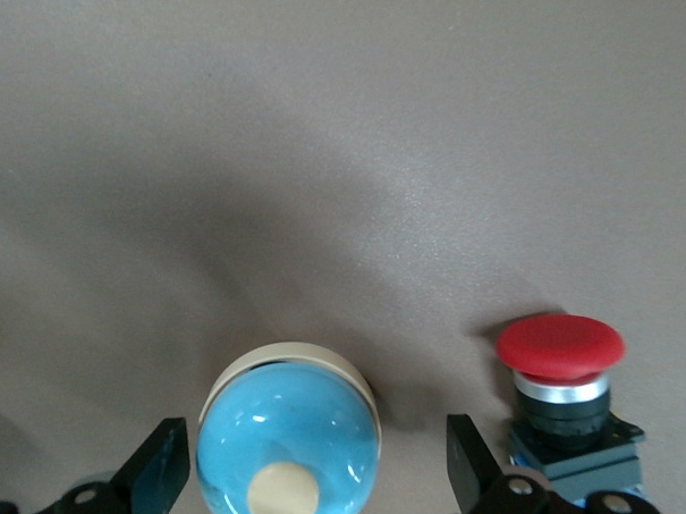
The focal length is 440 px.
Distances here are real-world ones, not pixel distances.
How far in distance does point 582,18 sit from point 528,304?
100 millimetres

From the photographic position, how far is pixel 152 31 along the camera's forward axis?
140mm

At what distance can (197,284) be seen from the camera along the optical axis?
5.93 inches

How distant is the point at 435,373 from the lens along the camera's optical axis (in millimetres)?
160

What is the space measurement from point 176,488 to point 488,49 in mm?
176

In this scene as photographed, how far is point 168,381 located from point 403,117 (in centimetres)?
12.3

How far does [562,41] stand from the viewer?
149 millimetres

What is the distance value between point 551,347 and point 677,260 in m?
0.07

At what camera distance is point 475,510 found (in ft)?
0.30

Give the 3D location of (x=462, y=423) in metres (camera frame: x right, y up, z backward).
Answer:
(0.038, -0.053, -0.138)

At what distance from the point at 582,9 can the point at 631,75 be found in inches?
1.12

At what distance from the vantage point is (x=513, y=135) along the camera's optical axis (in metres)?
0.15

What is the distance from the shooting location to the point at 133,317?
0.15 m

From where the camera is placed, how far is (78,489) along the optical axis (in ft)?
0.34

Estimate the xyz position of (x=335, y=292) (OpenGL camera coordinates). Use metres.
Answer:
(-0.003, -0.012, -0.154)

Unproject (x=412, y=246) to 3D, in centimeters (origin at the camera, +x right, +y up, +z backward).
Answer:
(2.4, 0.4, -15.4)

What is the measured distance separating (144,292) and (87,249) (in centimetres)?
2.3

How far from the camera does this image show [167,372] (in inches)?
6.04
